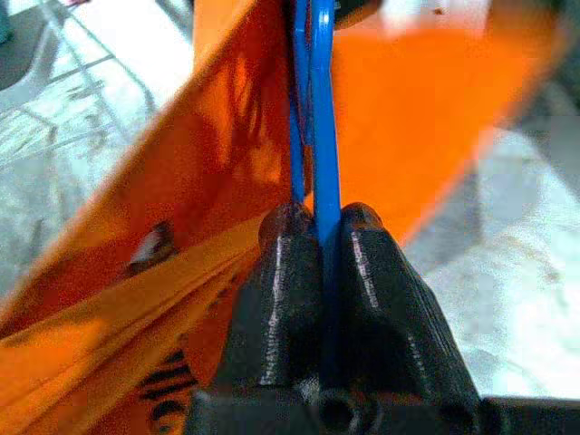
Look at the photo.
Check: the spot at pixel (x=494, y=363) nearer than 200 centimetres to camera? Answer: Yes
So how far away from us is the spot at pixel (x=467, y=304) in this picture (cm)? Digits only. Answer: 72.7
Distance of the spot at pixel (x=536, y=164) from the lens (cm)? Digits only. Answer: 83.3
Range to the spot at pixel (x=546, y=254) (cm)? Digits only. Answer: 73.5
